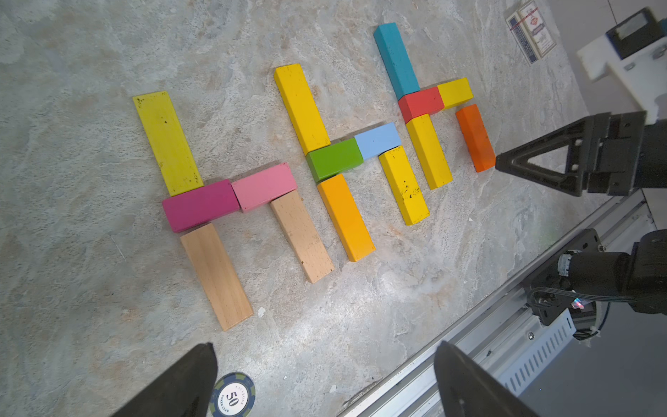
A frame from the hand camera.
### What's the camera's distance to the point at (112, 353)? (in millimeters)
~183 millimeters

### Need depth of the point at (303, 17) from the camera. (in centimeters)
~28.9 centimeters

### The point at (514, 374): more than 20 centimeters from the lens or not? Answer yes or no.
yes

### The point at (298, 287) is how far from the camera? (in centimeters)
~24.5 centimeters

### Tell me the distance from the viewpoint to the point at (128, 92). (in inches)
~8.4 inches

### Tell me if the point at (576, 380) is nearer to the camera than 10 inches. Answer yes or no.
no

